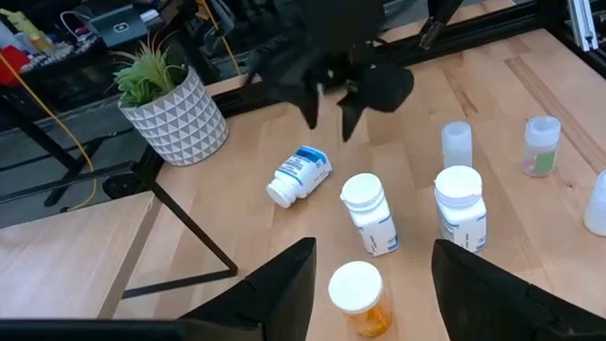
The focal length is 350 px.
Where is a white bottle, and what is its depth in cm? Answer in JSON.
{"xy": [361, 197], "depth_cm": 32.7}
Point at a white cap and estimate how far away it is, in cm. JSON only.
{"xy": [355, 287], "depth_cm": 28.6}
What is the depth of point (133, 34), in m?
1.80
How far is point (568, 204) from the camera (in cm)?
35.5
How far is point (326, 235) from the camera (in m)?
0.42
